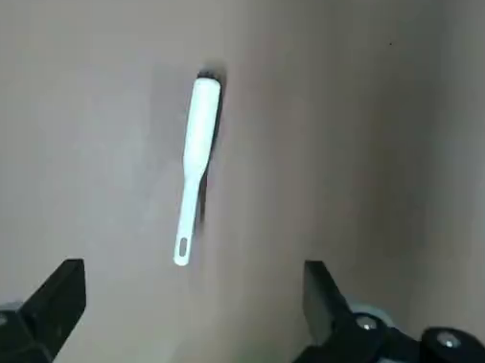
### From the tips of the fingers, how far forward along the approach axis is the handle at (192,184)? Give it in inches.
15.8in

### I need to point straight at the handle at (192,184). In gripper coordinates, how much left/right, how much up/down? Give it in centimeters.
left 3.5cm; down 5.8cm

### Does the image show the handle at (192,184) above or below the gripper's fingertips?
above

